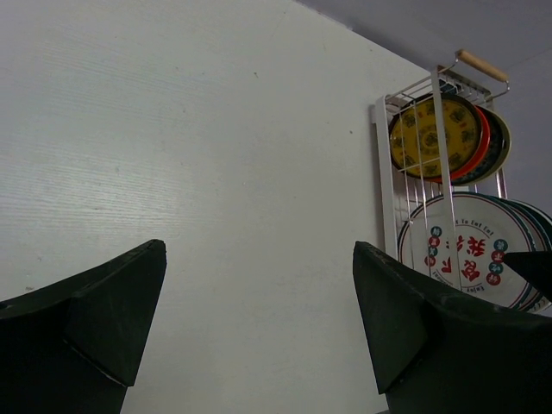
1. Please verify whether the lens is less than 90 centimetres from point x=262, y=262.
Yes.
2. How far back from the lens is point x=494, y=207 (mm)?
About 515 millimetres.
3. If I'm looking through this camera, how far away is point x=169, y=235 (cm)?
About 41.4 centimetres.
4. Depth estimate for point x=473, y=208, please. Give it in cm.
About 53.9 centimetres.
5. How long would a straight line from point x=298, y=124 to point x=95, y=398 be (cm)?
About 50.5 centimetres.
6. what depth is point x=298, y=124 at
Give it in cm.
About 55.0 centimetres.
